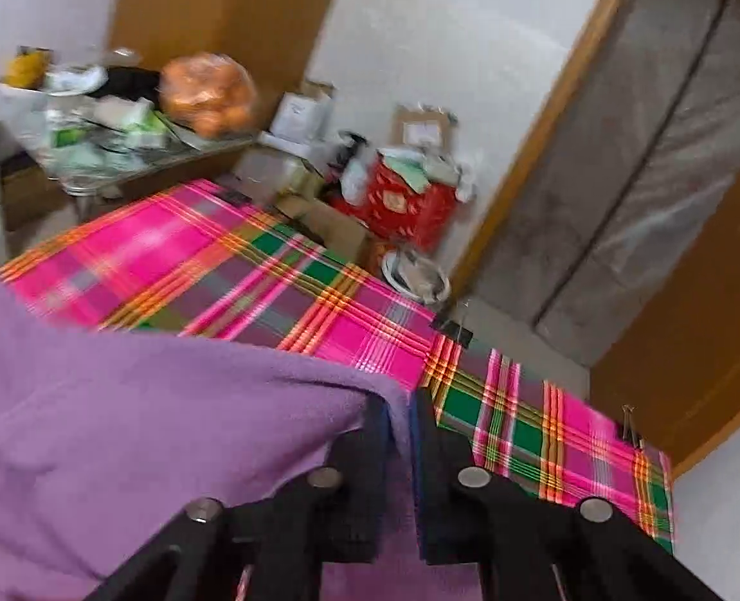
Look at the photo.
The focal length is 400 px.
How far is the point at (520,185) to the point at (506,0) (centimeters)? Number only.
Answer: 69.0
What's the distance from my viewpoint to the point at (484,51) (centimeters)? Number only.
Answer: 113.9
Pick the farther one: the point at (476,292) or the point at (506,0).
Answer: point at (476,292)
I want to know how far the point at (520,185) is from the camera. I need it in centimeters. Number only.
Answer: 130.3
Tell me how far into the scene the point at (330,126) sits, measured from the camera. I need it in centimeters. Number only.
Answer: 153.7
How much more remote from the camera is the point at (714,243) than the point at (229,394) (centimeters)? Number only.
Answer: 88.6
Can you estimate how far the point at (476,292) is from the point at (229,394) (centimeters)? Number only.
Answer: 180.2
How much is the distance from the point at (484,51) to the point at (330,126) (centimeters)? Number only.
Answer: 69.9
